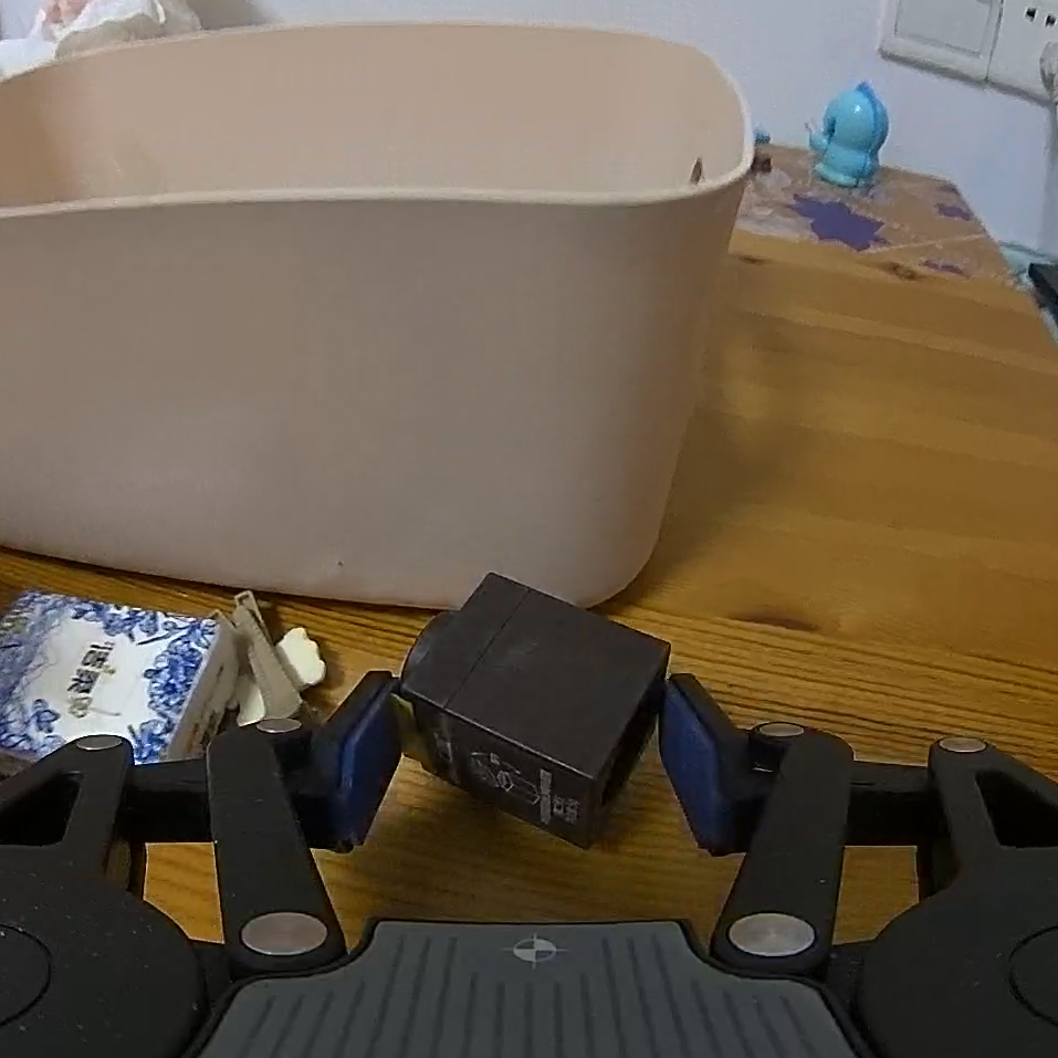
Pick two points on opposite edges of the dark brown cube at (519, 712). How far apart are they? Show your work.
True span ≈ 3.6 cm
Edge pixels: (479, 798), (571, 605)
Apparent span = √((571 − 479)² + (798 − 605)²) = 214 px
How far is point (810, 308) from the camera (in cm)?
35.9
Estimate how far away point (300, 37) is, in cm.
28.8
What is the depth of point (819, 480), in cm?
26.5
